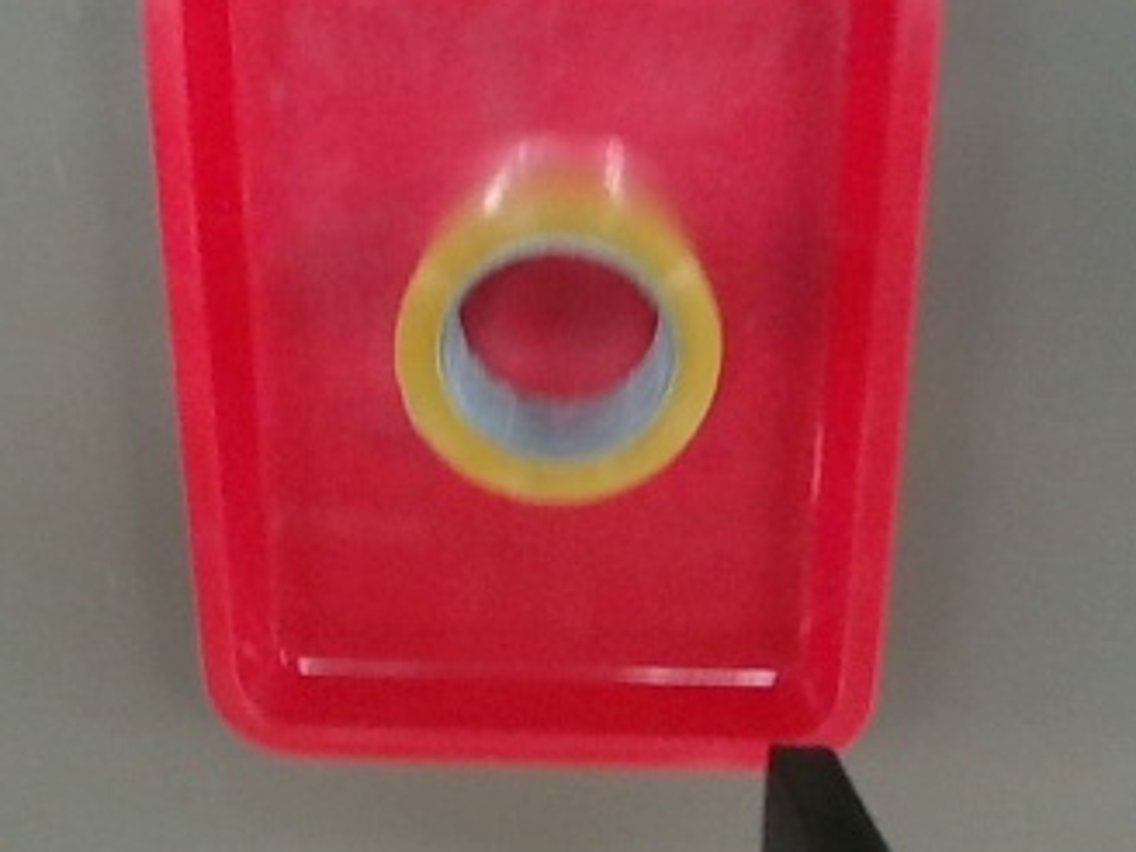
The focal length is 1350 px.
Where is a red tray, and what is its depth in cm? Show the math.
Location: (708, 67)
Edges: (174, 330), (909, 330)
Span in the image = 909 − 174 = 735 px
Physical span ≈ 26.3 cm
Depth = focal length × physical span / span in the image = 1350 × 26.3 / 735 = 48.3 cm
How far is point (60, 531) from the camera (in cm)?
55.3
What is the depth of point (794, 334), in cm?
50.4
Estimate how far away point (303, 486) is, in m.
0.538
